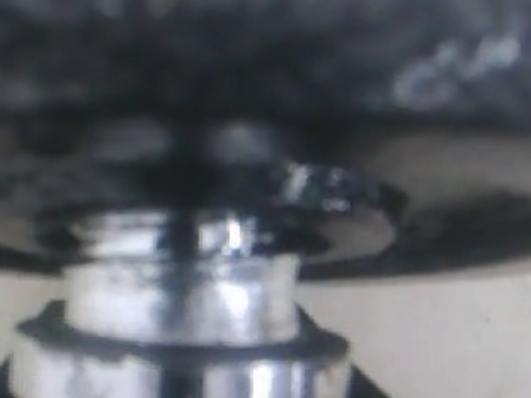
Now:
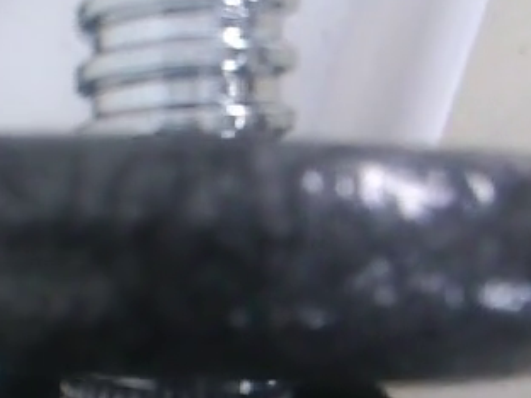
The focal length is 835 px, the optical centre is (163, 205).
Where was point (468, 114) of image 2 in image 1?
out of view
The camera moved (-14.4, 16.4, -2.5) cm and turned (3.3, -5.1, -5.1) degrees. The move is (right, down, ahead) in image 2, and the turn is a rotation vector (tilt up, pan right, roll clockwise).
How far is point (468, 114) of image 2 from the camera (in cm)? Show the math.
In image 1: out of view, so can't triangulate
Depth by eye ≈ 15.1 cm
